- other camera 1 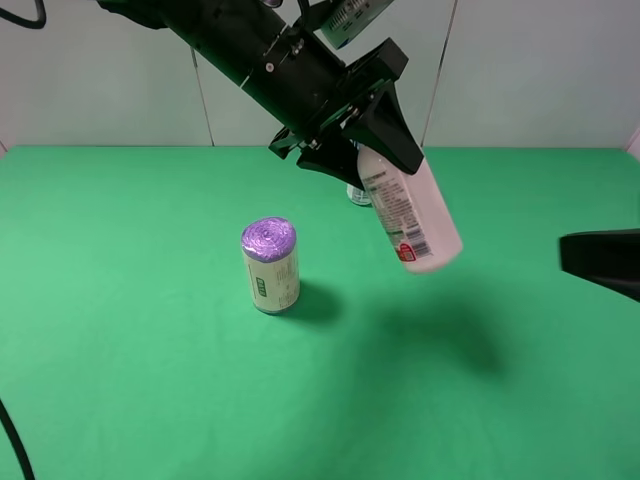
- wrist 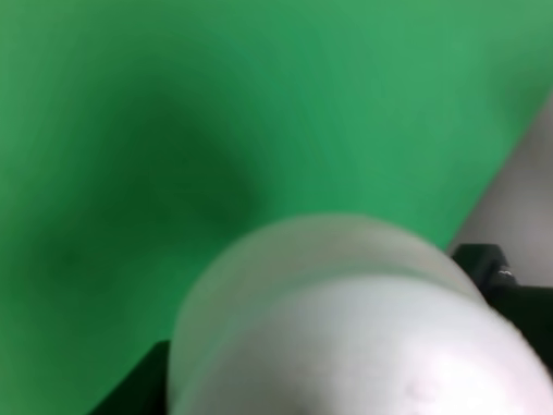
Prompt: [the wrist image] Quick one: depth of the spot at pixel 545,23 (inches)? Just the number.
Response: 20.8

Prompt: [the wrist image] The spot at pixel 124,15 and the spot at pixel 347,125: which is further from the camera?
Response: spot at pixel 347,125

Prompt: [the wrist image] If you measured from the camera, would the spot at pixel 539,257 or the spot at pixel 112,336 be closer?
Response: spot at pixel 112,336

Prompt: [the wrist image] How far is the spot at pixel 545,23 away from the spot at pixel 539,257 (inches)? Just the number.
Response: 9.4

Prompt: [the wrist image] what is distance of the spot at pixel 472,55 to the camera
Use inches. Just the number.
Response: 18.1

